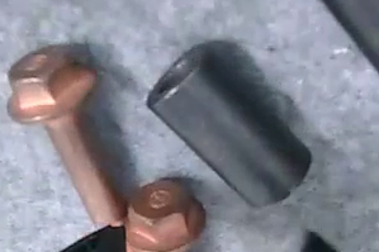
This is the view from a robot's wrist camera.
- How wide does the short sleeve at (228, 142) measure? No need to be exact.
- About 2 centimeters across.
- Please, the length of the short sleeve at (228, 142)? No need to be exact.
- 4 centimeters.
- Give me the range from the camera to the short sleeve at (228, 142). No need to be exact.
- Its depth is about 12 centimeters.
